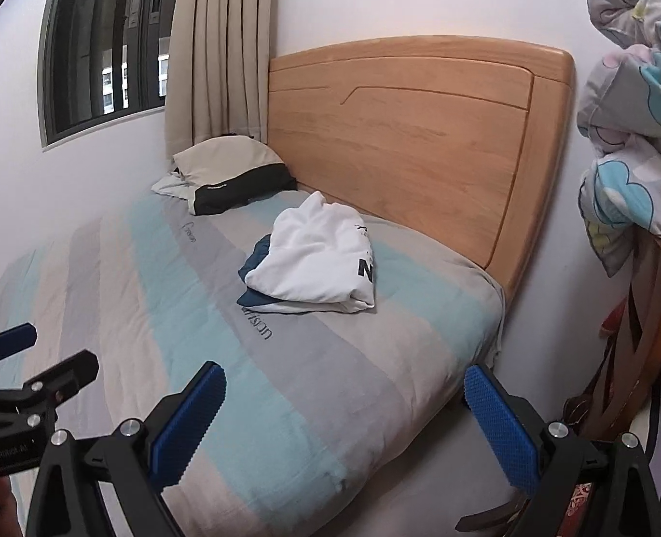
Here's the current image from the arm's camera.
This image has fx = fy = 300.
Along the viewing direction, how far away is the spot at pixel 480,316 in mm? A rough figure will do.
550 millimetres.
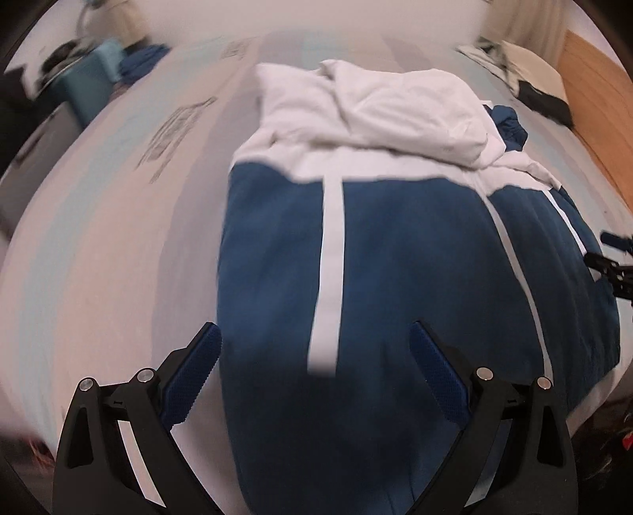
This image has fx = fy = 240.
Along the viewing direction, how far away is the spot at pixel 154,367 in mm? A rough figure will do.
141 millimetres.
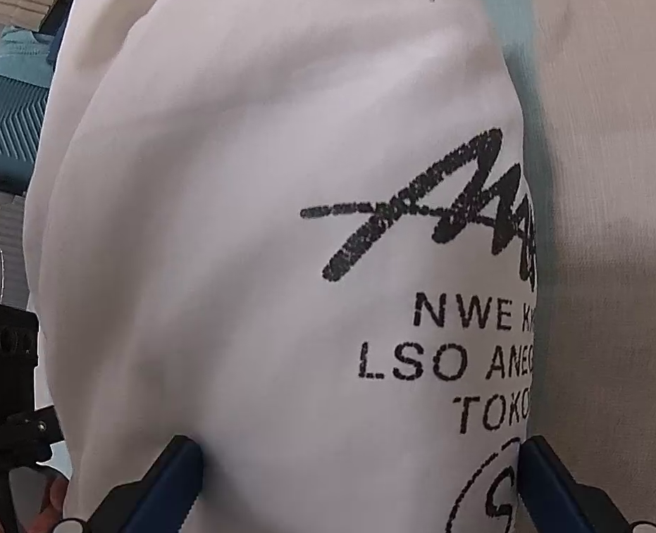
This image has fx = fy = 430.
Along the viewing direction, how far away is the spot at pixel 48,51 in mm? A rough figure will do.
767 millimetres.
